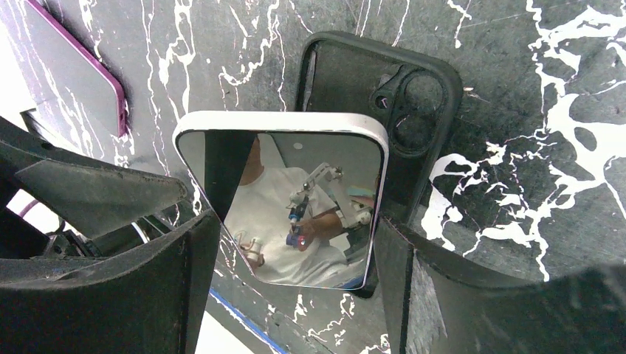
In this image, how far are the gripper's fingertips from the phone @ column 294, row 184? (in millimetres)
32 millimetres.
